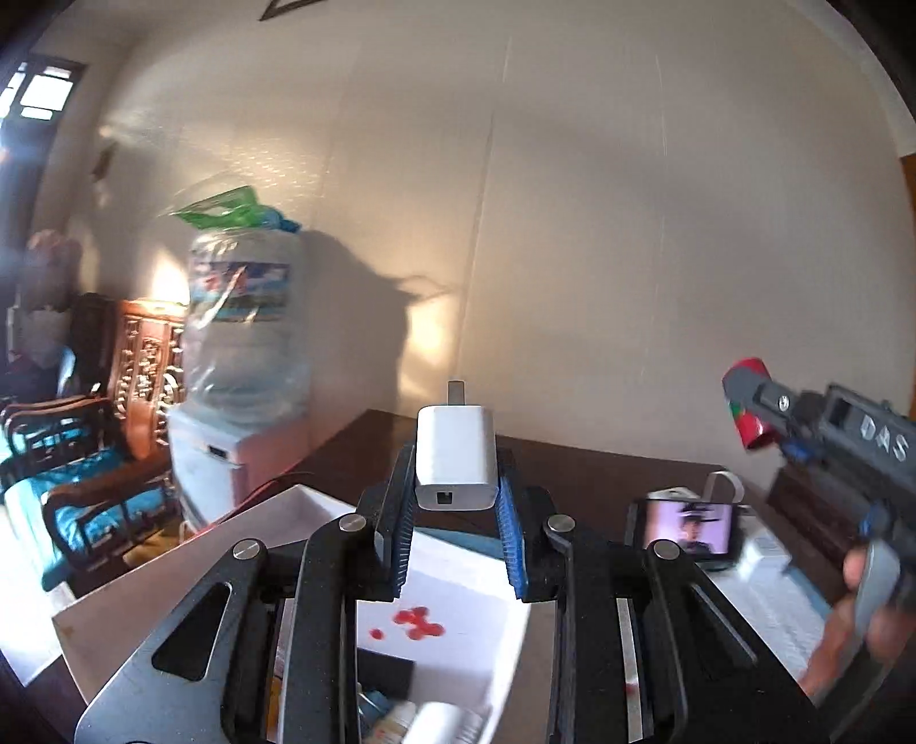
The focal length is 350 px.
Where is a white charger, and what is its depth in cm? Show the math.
Position in the image: (456, 440)
Endpoints: (416, 445), (495, 445)
Size in pixels = 495 - 416 = 79 px
Physical size ≈ 2.3 cm
Distance from the camera = focal length · physical size / size in pixels = 350 · 2.3 / 79 = 10.2 cm
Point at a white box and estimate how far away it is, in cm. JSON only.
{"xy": [465, 667], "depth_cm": 18.6}
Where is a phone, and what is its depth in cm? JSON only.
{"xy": [704, 528], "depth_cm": 29.6}
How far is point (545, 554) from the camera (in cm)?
6.9
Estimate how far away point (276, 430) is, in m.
0.647
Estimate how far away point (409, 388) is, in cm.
75.1
